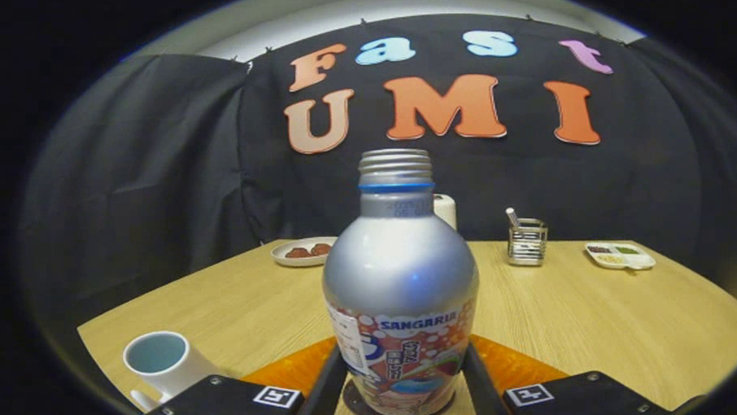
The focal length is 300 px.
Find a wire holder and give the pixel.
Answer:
(526,241)

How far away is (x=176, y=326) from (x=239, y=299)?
13.1 cm

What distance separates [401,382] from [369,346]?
0.099 feet

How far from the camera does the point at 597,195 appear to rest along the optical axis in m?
0.606

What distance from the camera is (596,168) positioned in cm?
59.6

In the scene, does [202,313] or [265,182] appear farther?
[265,182]

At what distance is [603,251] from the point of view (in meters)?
0.425

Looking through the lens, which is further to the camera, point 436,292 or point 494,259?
point 494,259

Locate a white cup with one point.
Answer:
[155, 352]

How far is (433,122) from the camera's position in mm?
794

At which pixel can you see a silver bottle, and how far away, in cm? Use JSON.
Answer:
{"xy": [399, 268], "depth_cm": 8.2}

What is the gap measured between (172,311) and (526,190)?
86.6 centimetres

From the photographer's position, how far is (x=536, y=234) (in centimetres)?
43.9

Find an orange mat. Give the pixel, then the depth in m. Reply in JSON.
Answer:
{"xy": [520, 366], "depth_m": 0.080}

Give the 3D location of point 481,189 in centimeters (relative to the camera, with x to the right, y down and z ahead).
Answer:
(30.2, -7.3, 76.2)

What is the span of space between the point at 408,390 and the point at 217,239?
1.280m

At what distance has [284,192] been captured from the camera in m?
1.158

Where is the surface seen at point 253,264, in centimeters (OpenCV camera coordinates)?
(-26.7, 15.8, 61.4)

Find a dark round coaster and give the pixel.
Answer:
[357,407]

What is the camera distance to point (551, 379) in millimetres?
63

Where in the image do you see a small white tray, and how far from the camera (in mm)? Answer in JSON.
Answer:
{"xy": [619, 255], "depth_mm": 382}

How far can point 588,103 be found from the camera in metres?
0.572

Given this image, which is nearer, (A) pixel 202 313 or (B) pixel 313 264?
(A) pixel 202 313
